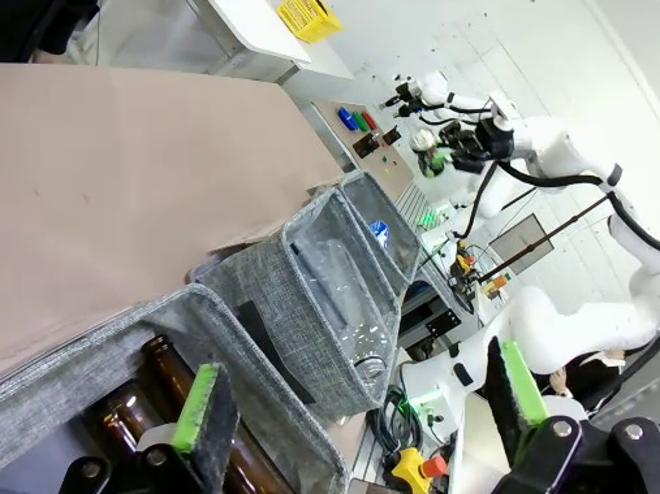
[INFO] point (176,35) observed depth: 1.97 meters.
[INFO] the brown bottles at (175,371) observed depth: 0.36 meters.
[INFO] point (539,50) observed depth: 2.81 meters.
[INFO] point (656,34) observed depth: 2.36 meters.
[INFO] point (106,273) observed depth: 0.40 meters.
[INFO] point (578,78) observed depth: 2.78 meters.
